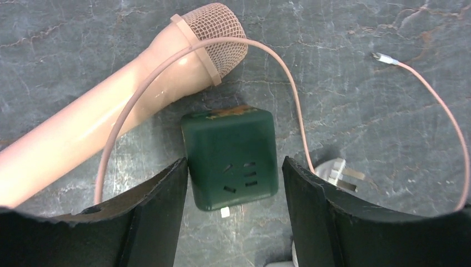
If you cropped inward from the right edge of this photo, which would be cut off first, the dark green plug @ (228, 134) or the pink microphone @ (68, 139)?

the dark green plug

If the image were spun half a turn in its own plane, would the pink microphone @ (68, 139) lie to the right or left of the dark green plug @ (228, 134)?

right

